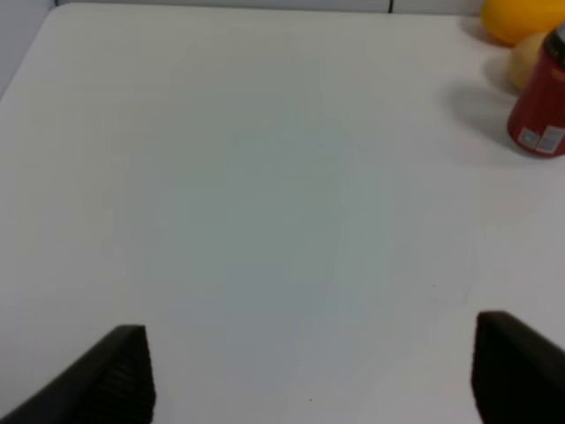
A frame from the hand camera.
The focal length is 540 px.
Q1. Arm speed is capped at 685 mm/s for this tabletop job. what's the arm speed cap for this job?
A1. 685 mm/s

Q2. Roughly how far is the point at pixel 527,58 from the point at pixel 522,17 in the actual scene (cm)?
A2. 7.6 cm

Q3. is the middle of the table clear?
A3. Yes, there's nothing sitting in the middle of the table.

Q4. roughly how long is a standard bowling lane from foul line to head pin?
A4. It's 60 feet, or about 18.3 m.

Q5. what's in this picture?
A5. A mostly bare pale tabletop with a few objects bunched at the top right corner, and two dark blurry gripper tips at the bottom.

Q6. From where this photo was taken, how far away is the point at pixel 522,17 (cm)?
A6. 57.2 cm

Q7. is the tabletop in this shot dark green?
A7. No, the tabletop is white or pale grey.

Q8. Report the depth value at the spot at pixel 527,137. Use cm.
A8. 48.6 cm

